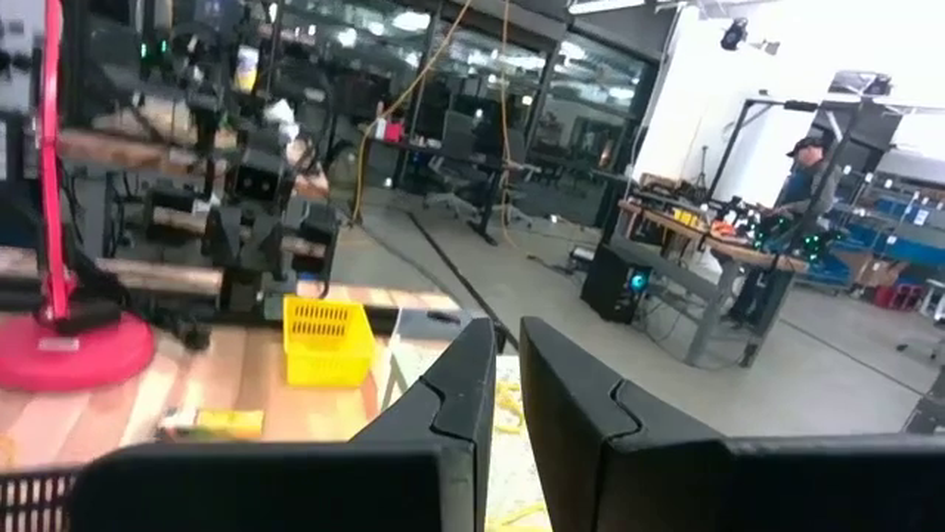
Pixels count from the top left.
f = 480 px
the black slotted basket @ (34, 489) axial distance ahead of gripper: 6.4 inches
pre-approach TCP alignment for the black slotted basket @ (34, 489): 12.6 inches left, 8.4 inches down
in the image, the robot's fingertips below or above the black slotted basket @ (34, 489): above
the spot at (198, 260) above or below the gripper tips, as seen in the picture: above
